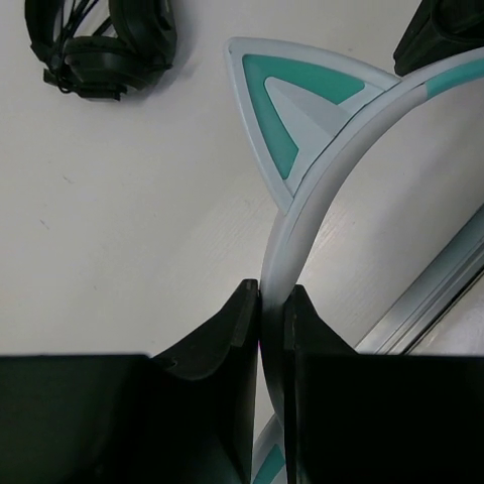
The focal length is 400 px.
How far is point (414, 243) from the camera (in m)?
0.39
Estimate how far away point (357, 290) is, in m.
0.41
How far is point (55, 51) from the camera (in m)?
0.41
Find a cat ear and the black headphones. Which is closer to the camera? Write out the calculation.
Cat ear: pixel (297, 93), depth ≈ 11.2 cm
Black headphones: pixel (96, 66), depth ≈ 37.7 cm
Comparison: 11.2 < 37.7
Closer to the camera: cat ear
